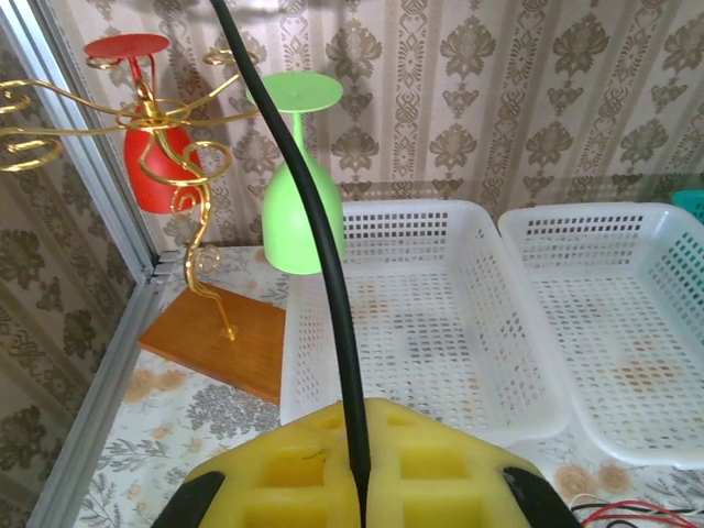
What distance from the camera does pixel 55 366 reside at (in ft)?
1.689

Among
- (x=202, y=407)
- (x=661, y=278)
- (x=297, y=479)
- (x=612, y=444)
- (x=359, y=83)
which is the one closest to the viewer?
(x=297, y=479)

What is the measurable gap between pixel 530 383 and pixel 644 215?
0.344 m

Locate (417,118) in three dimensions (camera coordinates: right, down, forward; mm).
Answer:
(85, -201, 588)

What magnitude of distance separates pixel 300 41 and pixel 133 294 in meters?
0.463

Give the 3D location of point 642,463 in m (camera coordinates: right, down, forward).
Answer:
(0.235, 0.163, 0.347)

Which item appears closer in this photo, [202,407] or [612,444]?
[612,444]

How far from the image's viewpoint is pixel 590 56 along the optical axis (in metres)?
0.539

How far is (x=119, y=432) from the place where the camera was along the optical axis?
47.9 centimetres

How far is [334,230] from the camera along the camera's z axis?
1.338 feet

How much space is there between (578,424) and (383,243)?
1.141ft

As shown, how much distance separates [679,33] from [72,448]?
88.6 cm

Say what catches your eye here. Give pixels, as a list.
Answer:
- green glass [295,198]

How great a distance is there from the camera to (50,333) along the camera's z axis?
1.669 ft

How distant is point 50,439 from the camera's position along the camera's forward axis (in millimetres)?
500

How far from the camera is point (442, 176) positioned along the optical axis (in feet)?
2.144

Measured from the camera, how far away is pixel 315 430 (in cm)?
7.7

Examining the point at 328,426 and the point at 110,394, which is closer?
the point at 328,426
